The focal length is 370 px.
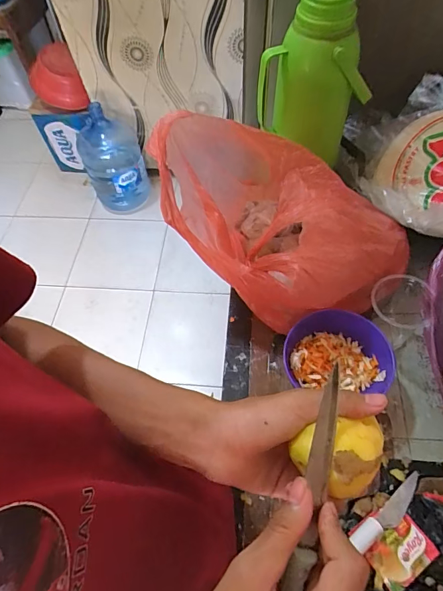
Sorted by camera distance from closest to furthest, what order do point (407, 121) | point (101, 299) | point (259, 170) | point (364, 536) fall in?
point (364, 536) → point (259, 170) → point (407, 121) → point (101, 299)

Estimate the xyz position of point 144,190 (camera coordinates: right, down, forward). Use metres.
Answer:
(-0.381, -0.515, 1.845)

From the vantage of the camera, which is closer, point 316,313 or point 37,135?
point 316,313

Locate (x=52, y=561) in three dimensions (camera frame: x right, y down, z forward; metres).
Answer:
(-0.082, 0.129, 0.181)

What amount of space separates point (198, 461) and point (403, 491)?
0.39 m

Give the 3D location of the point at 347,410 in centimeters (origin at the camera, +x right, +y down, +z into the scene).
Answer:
(8.9, 8.1, 26.6)

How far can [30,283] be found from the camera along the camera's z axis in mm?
294

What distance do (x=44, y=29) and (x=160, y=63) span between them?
2.970 ft

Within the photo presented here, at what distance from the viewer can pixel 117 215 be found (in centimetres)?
182.9

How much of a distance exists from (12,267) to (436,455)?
1.969 ft

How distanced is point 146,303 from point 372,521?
1.29 metres

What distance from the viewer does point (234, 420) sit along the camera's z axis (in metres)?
0.27

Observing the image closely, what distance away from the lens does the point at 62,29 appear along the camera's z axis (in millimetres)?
1360

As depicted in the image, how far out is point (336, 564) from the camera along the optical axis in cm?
20.4

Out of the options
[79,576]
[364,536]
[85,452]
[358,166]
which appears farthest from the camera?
[358,166]

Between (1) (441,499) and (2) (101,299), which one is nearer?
(1) (441,499)

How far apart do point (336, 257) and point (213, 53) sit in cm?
131.8

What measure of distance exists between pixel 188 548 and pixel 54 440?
0.17m

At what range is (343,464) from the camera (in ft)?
0.80

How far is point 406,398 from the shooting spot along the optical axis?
1.996 ft

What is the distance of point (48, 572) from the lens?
6.98 inches

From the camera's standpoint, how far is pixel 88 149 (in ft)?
5.41
